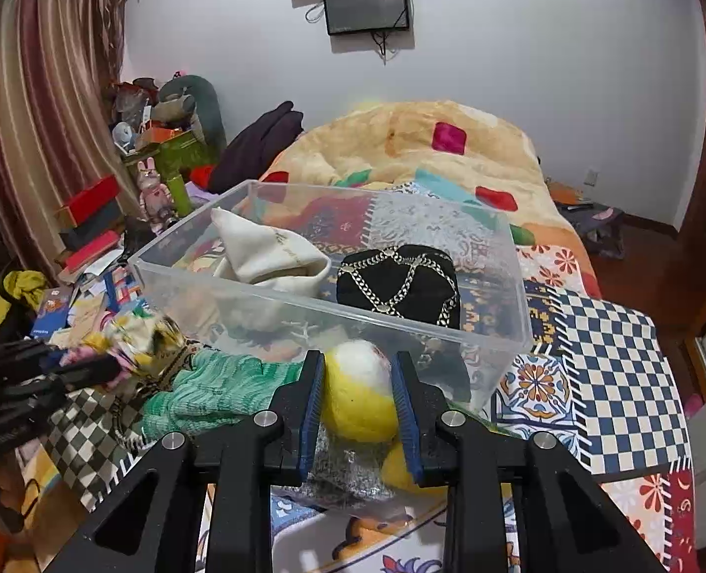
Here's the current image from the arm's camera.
camera range to the surface at (298, 55) = 124.6 cm
distance camera to the surface at (194, 101) = 135.2 cm
depth of the surface at (566, 252) = 37.4 cm
range to the surface at (448, 115) = 68.1 cm
depth at the surface at (560, 481) = 4.9 cm
spatial distance the surface at (566, 252) to the surface at (560, 481) = 43.2 cm
